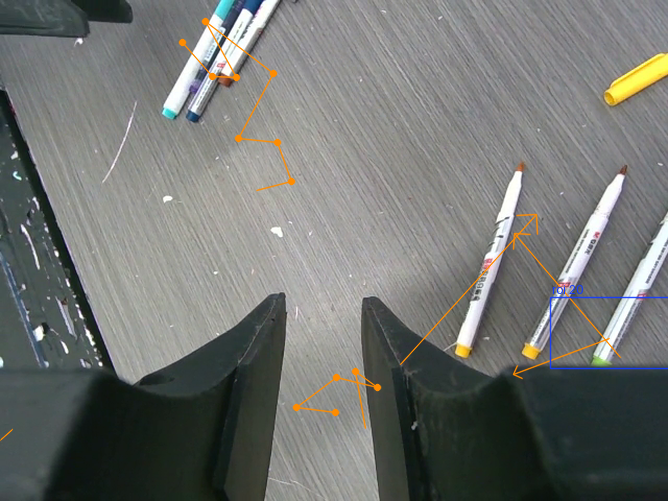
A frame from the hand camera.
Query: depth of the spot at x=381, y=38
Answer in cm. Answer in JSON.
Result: {"result_cm": 30.6}
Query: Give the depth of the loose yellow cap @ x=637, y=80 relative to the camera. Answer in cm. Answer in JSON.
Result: {"result_cm": 25.1}
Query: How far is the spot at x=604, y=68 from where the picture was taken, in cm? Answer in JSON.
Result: {"result_cm": 26.4}
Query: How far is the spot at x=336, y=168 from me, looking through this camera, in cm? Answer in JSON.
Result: {"result_cm": 31.1}
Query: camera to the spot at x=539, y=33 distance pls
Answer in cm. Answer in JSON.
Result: {"result_cm": 27.6}
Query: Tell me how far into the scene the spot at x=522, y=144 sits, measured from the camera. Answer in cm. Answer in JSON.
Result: {"result_cm": 27.6}
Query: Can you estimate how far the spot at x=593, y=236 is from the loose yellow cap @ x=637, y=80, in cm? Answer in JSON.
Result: {"result_cm": 10.0}
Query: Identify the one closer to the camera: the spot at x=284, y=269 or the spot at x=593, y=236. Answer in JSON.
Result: {"result": "spot at x=593, y=236"}
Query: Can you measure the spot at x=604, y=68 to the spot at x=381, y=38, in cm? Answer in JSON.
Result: {"result_cm": 15.2}
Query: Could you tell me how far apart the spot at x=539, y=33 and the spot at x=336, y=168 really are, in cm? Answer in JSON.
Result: {"result_cm": 16.5}
